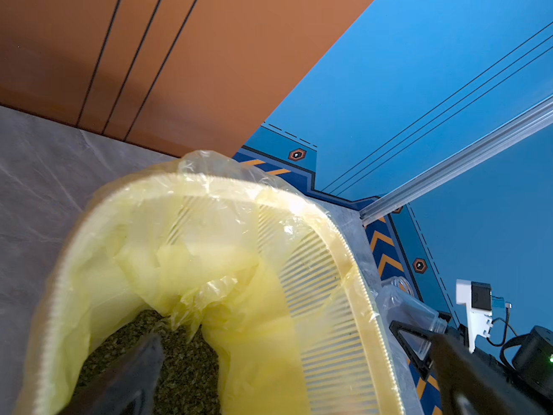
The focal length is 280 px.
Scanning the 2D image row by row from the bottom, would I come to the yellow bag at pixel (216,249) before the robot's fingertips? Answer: no
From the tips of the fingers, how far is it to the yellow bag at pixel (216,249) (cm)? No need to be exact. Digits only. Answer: 22
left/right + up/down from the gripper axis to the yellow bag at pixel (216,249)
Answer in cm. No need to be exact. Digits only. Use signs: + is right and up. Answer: (-9, -10)
